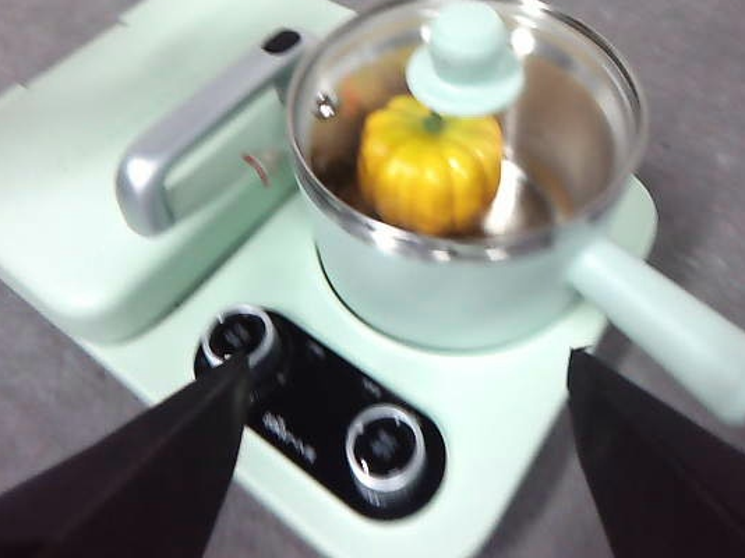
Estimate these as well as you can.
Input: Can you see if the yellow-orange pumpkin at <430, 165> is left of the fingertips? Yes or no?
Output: No.
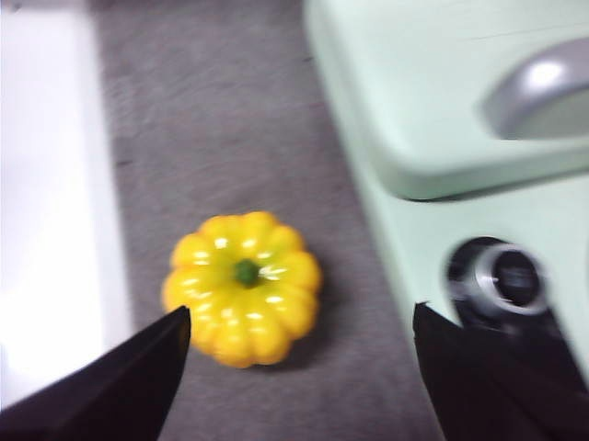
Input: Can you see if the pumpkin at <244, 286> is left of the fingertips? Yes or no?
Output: Yes.
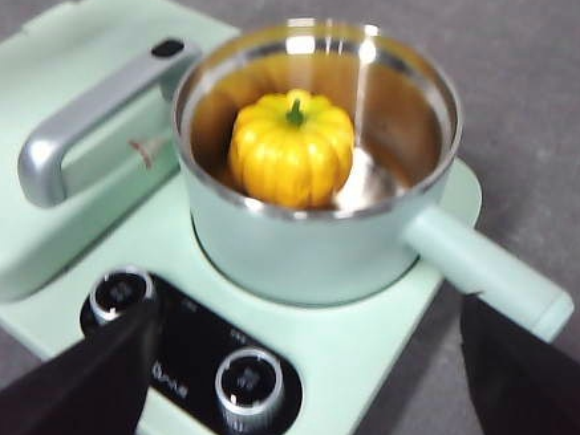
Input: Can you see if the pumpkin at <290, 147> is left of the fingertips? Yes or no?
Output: Yes.
